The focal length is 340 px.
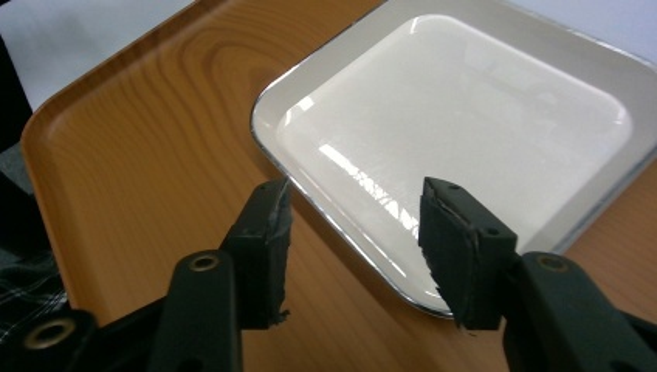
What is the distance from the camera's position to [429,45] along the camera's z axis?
199 mm

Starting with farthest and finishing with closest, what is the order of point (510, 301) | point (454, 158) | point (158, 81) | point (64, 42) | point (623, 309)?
point (64, 42)
point (158, 81)
point (454, 158)
point (623, 309)
point (510, 301)

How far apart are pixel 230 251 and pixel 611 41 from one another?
0.734 ft

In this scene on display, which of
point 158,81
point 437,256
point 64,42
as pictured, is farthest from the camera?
point 64,42

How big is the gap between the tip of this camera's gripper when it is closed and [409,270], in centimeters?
5.0

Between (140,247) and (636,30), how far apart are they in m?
0.288

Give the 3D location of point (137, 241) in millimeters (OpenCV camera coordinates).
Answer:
(-102, 30, 179)

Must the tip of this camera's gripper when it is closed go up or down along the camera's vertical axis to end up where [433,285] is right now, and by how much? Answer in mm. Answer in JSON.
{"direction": "down", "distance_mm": 35}

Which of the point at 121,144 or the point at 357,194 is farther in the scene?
the point at 121,144

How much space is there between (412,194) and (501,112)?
0.208 feet

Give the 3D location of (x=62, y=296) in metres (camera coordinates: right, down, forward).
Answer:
(-0.189, 0.079, 0.238)

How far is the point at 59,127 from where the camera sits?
235 mm

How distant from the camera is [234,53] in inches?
9.18

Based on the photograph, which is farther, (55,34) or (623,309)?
(55,34)

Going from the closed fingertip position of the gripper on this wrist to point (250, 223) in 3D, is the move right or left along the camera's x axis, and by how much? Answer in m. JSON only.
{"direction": "left", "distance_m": 0.026}

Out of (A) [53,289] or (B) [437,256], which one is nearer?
(B) [437,256]

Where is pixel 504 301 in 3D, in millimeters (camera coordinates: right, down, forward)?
(37, 24, 70)

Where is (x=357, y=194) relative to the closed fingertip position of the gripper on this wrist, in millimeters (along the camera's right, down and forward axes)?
(5, -2, 52)

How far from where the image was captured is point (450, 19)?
0.203 m

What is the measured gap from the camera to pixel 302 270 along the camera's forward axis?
153mm

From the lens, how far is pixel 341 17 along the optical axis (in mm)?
228

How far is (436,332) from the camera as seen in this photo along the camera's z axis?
13.1 centimetres

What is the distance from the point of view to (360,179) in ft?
0.551

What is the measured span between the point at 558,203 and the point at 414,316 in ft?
0.257

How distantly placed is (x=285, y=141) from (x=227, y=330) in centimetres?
14.5

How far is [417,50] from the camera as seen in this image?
19.9 centimetres

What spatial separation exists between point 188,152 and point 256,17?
0.118m
